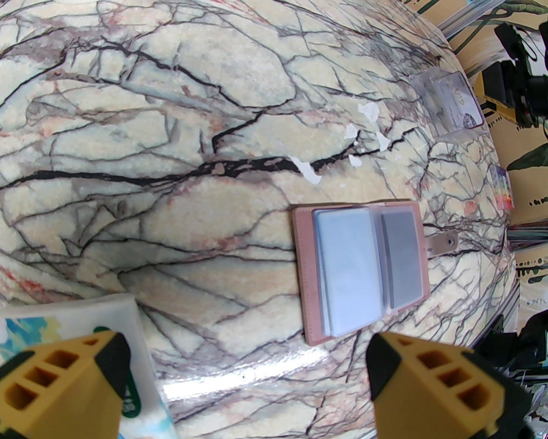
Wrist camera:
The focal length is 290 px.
- Setting something down next to the cartoon-printed tissue pack but not between the dark card at (400, 262) and the cartoon-printed tissue pack, which side of the cartoon-printed tissue pack should it go, left or right?
- left
- If I tell someone to run a cable straight from the camera to one object, which needs more cable, the dark card at (400, 262) or the cartoon-printed tissue pack?
- the dark card
- If we keep only the pixel columns to the right of the cartoon-printed tissue pack's center, is the dark card at (400, 262)'s center kept?
- yes
- If the lens is focused on the dark card at (400, 262), should I tell the photographer to turn the focus farther or nearer to sharpen the cartoon-printed tissue pack?
- nearer
